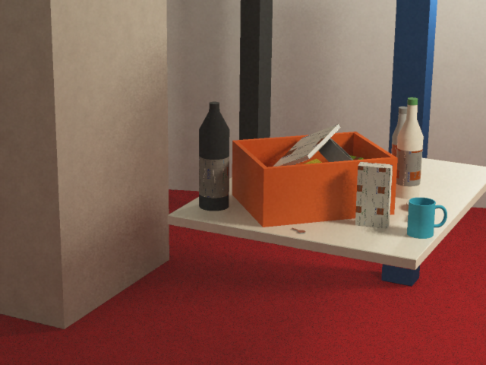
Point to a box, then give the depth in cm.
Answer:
(373, 195), 298.4 cm

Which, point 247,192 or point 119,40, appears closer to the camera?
point 247,192

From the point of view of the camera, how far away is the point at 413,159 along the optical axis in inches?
126.51

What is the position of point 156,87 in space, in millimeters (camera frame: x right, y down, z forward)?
(-361, -396, 4484)

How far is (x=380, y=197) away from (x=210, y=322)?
55.55 inches

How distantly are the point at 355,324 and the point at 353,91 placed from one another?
162.6 cm

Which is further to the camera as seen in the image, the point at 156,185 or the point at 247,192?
the point at 156,185

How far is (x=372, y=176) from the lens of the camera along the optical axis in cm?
297.0

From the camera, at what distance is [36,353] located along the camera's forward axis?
3.929 m

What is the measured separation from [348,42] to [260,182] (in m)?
2.554

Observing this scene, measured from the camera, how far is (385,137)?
551.2 cm

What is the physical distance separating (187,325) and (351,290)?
76.1 centimetres

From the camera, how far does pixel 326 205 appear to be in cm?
304.1

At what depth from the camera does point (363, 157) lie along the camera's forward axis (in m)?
3.266

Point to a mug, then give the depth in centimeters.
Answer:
[423, 217], 291.1 centimeters

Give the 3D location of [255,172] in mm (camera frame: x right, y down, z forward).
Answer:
(35, -27, 3026)

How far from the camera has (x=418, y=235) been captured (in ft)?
9.606

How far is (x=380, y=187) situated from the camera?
9.755ft

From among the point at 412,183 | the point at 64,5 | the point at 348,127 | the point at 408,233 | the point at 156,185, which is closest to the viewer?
the point at 408,233
